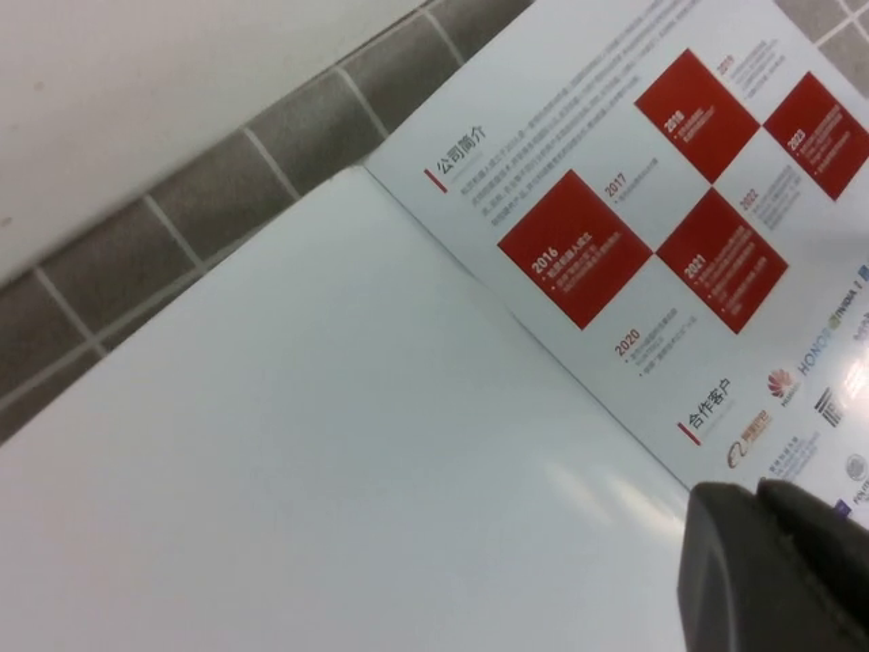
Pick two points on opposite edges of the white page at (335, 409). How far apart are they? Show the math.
True span ≈ 21.6 cm
Opposite edges: (46, 409), (602, 409)
Span in the image = 602 − 46 = 556 px
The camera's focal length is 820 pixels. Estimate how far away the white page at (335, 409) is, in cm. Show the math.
Distance from the camera = focal length × true span ÷ span in the image = 820 × 21.6 ÷ 556 = 31.9 cm
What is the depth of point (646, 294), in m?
0.372
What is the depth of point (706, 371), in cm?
36.8
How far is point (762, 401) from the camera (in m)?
0.371
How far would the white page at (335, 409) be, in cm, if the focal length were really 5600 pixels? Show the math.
Distance from the camera = focal length × true span ÷ span in the image = 5600 × 21.6 ÷ 556 = 217.6 cm
